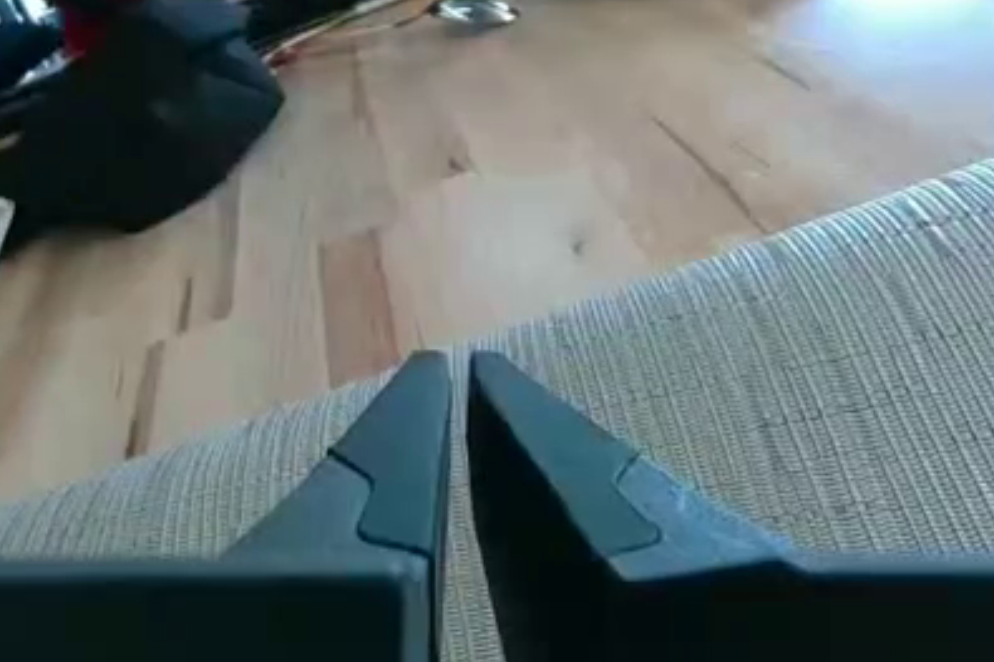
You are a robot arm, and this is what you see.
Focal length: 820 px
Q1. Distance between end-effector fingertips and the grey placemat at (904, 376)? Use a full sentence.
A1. The gap from the gripper tips to the grey placemat at (904, 376) is around 6.4 in.

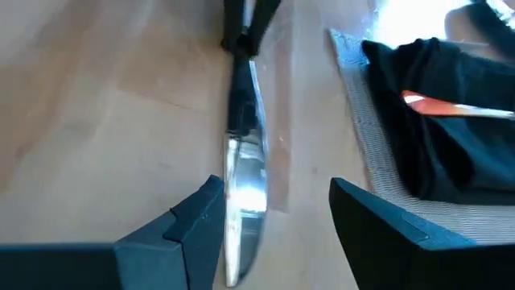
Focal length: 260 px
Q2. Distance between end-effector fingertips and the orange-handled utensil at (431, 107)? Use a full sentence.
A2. The gap from the gripper tips to the orange-handled utensil at (431, 107) is around 5.1 in.

